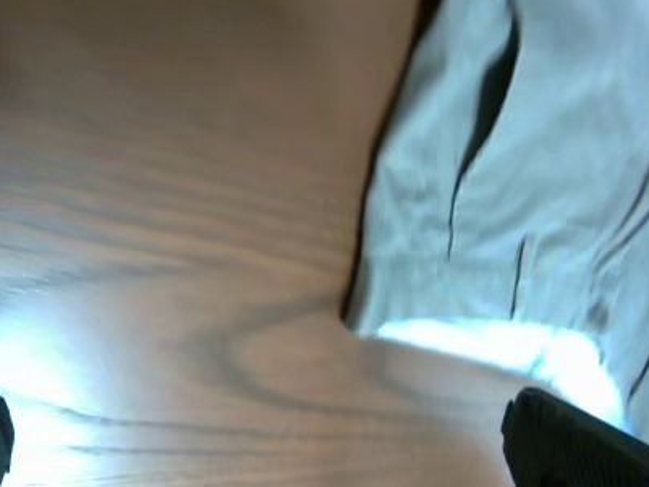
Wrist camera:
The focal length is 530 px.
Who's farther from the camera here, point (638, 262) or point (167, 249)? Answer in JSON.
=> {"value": "point (638, 262)"}
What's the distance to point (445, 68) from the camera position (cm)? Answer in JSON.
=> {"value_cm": 26.6}
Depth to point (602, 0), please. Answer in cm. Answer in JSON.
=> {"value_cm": 31.7}
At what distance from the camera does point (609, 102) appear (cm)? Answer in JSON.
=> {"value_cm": 34.6}
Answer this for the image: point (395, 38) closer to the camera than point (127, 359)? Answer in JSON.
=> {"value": false}
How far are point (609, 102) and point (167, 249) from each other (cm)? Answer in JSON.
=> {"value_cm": 29.0}
